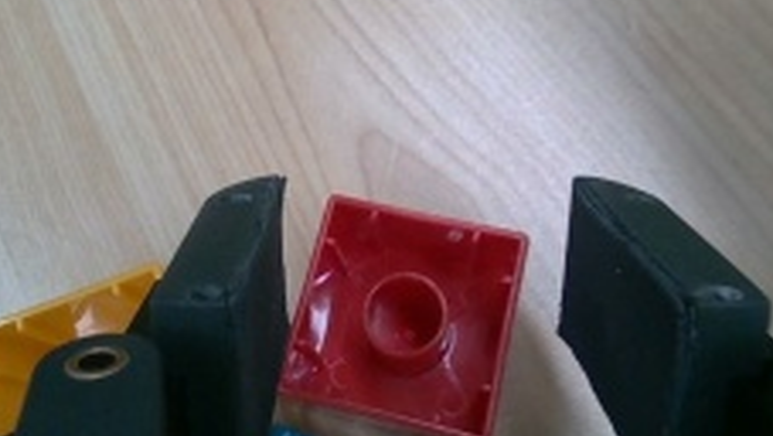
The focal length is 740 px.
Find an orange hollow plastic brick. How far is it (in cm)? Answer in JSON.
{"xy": [93, 311], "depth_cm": 10.3}
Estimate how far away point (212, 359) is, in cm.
7.0
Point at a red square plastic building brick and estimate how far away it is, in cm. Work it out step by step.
Position in the image: (413, 274)
Endpoints: (301, 299), (508, 341)
Apparent size = sqrt((508 - 301)^2 + (341 - 299)^2) = 211 px
Actual size ≈ 2.7 cm
Depth = focal length * actual size / apparent size = 740 * 2.7 / 211 = 9.5 cm
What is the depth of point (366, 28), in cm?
15.6
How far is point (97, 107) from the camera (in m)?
0.156
